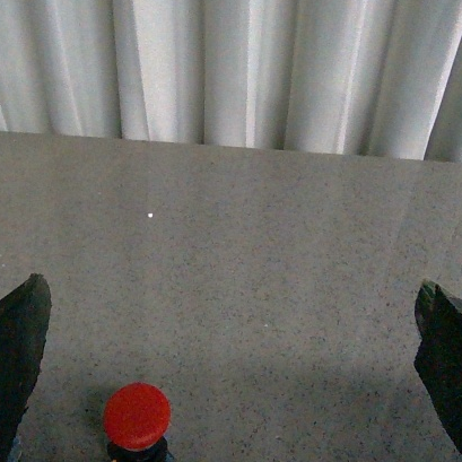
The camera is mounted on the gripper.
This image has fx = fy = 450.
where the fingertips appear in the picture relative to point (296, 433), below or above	above
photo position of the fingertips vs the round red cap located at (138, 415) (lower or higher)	higher
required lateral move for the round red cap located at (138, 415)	left
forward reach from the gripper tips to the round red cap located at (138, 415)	8.1 centimeters
